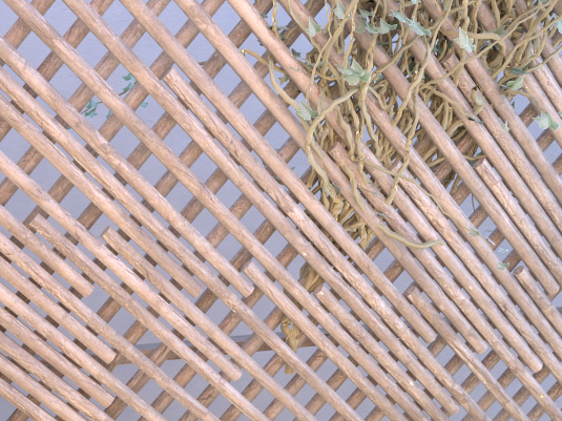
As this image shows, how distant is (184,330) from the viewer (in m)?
1.95

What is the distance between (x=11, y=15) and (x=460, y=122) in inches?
68.2

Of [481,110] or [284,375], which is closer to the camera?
[481,110]

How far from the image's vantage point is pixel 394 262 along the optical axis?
86.8 inches

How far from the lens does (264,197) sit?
2000mm

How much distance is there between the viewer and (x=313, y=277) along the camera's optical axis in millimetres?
2091

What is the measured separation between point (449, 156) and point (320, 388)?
603 millimetres

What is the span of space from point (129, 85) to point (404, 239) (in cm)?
69

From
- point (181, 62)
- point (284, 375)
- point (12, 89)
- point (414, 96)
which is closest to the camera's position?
point (12, 89)

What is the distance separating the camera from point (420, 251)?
2.15 meters

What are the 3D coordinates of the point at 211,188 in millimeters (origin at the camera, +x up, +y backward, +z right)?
(40, -2015, -152)

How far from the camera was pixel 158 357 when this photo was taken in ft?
6.56

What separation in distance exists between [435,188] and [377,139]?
185 millimetres

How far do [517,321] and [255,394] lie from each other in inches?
27.8

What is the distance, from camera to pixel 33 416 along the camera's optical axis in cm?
185

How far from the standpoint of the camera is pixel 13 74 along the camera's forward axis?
3.24m

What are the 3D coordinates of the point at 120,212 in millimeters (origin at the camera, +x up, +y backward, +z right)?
(-9, -1891, -334)

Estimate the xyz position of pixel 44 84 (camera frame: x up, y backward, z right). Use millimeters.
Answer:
(224, -1825, -454)

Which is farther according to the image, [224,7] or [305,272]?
[224,7]

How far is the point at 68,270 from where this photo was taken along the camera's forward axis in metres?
1.86

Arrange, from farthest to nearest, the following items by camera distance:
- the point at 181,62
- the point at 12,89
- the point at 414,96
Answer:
the point at 414,96
the point at 181,62
the point at 12,89

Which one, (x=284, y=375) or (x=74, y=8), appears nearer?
(x=74, y=8)

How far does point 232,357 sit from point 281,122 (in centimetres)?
51
